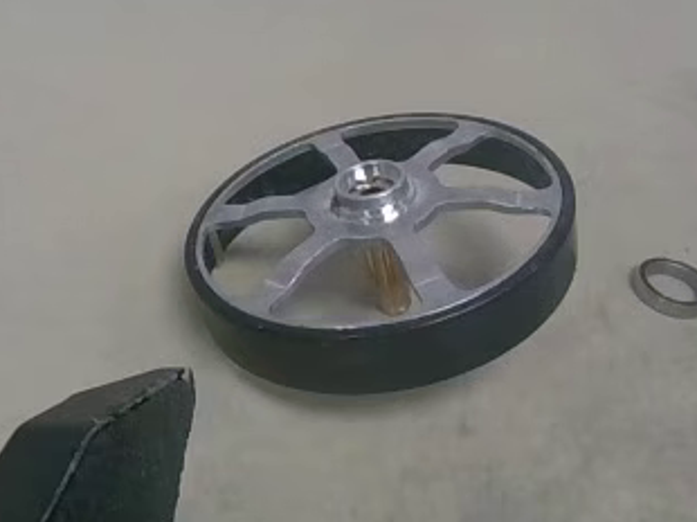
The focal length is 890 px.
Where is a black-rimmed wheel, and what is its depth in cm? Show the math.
Position in the image: (360, 181)
Edge pixels: (188, 278), (574, 230)
Span in the image = √((574 − 188)² + (278 − 230)²) = 389 px
Actual span ≈ 7.8 cm
Depth = focal length × actual span ÷ span in the image = 890 × 7.8 ÷ 389 = 17.8 cm
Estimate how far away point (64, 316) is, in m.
0.200
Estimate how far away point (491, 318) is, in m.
0.165
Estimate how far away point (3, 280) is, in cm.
20.7
